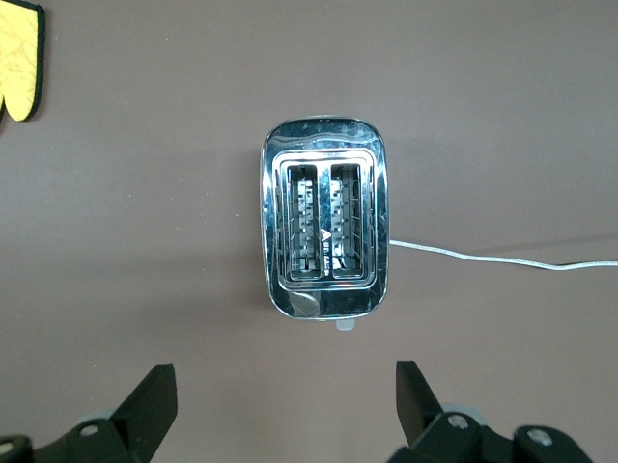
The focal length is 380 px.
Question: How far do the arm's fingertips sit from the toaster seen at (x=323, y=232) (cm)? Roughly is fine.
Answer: 30cm.

